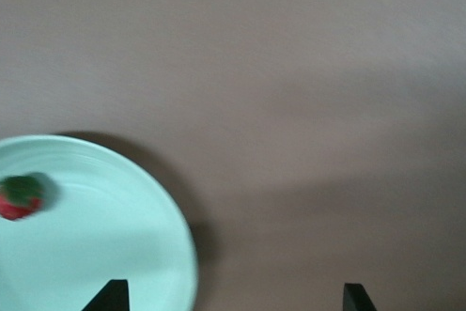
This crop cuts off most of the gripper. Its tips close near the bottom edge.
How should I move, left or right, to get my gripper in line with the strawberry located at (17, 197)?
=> Left
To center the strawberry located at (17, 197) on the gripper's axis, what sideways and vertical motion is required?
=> Left 15.7 cm, up 3.2 cm
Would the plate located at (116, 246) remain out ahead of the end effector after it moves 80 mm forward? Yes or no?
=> Yes
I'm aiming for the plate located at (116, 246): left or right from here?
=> Left
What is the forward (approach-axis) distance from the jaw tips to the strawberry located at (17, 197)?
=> Approx. 8.8 cm
